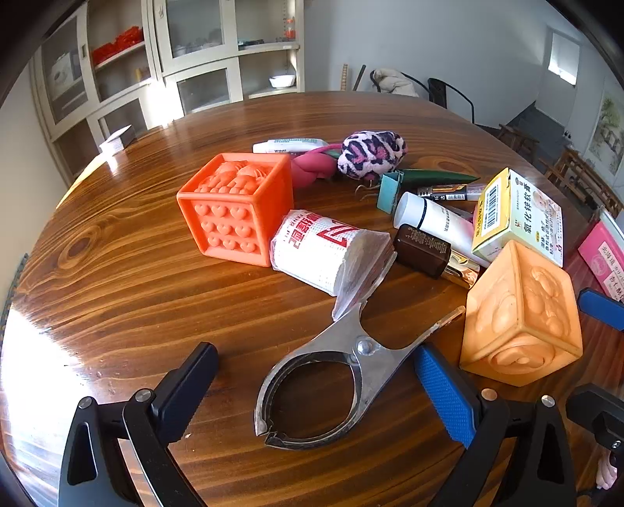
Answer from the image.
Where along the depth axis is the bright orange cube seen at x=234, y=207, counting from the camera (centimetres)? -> 12.0 cm
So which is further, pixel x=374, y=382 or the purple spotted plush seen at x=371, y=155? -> the purple spotted plush seen at x=371, y=155
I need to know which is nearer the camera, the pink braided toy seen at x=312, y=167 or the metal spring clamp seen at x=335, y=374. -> the metal spring clamp
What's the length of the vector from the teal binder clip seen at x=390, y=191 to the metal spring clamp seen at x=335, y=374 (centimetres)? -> 13.7 cm
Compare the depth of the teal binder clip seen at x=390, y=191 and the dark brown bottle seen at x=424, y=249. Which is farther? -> the teal binder clip
